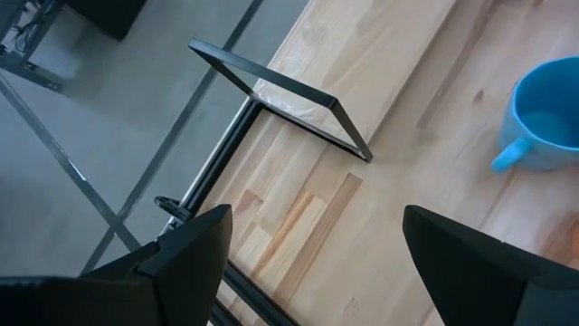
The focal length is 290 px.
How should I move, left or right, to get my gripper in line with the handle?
right
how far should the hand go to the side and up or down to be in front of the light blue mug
25.2 centimeters right, 2.2 centimeters up
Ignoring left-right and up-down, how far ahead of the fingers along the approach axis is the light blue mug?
about 20.6 centimeters
